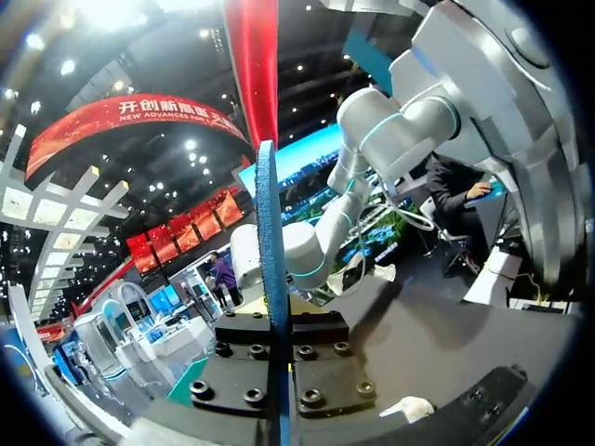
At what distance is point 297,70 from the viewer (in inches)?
158.84

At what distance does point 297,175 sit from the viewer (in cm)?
238.8

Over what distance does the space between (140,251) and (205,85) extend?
218.22 inches

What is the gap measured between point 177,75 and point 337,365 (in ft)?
15.021

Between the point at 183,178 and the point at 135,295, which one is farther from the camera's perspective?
the point at 183,178

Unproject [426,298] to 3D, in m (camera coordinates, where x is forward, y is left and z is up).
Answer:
(0.457, -0.408, -0.230)

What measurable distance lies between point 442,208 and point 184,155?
5.508 meters

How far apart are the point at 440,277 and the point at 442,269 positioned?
0.121m

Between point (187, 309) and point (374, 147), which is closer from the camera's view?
point (374, 147)

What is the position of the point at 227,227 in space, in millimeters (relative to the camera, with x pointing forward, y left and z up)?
(6229, 2079, -157)

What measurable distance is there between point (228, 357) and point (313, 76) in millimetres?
6155

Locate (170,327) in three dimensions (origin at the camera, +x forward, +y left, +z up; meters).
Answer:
(3.837, 3.090, -2.705)

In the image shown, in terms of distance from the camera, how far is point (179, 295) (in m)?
5.285

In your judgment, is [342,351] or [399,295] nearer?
[342,351]

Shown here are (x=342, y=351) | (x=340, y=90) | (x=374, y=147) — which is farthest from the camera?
(x=340, y=90)

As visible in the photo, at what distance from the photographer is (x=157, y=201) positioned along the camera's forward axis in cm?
539.2

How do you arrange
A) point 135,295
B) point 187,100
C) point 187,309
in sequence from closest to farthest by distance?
point 187,100, point 135,295, point 187,309

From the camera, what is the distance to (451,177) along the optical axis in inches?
39.52

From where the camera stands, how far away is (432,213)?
53.10 inches

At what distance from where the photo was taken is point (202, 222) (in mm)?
6174

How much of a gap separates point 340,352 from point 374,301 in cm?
71.8

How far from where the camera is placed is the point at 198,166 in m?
5.303

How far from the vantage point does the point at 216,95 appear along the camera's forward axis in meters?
3.751
